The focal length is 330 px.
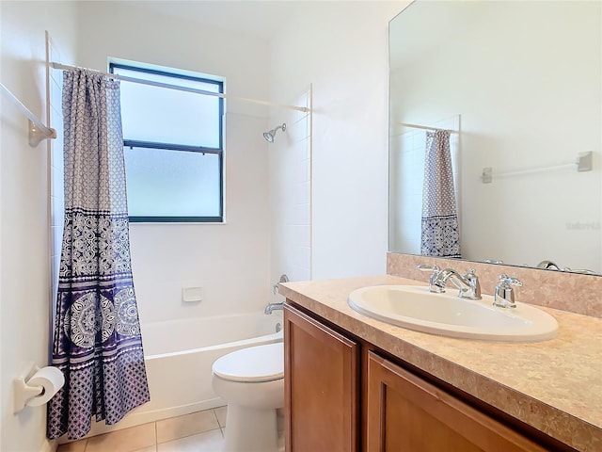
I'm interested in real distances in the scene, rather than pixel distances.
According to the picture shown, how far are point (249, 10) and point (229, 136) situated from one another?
0.91 meters

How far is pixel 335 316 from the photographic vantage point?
887mm

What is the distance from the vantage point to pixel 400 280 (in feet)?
4.35

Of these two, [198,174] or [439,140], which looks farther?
[198,174]

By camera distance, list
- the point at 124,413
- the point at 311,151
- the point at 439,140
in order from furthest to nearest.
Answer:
the point at 311,151
the point at 124,413
the point at 439,140

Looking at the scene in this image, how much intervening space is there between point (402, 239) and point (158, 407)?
5.27ft

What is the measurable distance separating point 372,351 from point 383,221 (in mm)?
861

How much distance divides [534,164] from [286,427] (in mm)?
1194

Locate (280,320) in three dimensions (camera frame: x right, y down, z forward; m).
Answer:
(-0.15, 0.70, 2.44)

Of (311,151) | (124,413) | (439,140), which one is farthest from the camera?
(311,151)

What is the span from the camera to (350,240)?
1773 mm

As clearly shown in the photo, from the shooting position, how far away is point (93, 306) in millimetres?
1616

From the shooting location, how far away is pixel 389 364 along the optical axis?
701 millimetres

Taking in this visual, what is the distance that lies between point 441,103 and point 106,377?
1.97 m

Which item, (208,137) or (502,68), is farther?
(208,137)

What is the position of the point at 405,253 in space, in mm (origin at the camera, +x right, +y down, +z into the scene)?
(444, 117, 1393)

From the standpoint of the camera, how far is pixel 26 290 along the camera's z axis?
1.28 m

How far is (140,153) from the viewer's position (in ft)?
8.17

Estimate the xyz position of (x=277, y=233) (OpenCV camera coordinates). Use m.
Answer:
(-0.19, 0.06, 2.70)

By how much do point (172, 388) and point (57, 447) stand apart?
555 mm

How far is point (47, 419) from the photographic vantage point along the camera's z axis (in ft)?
4.98

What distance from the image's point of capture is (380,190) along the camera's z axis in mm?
1549

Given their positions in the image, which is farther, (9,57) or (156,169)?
(156,169)
